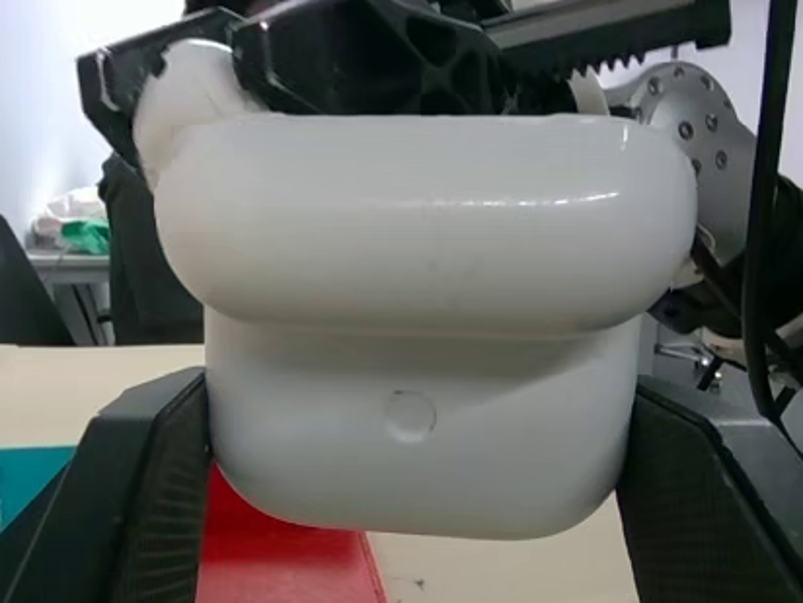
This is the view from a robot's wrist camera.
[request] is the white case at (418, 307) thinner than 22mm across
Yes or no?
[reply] no
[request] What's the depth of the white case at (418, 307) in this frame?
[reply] 76mm
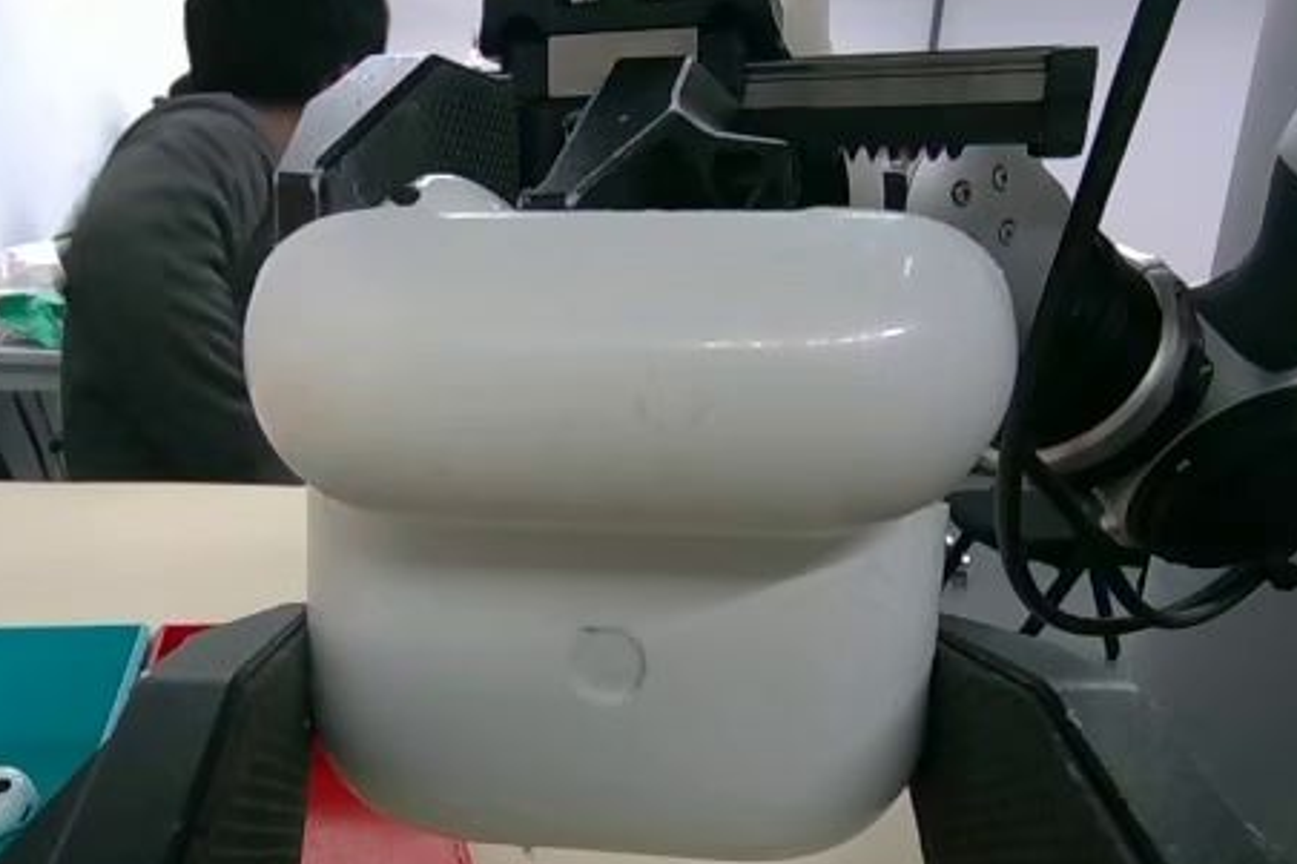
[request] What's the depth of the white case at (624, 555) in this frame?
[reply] 84mm
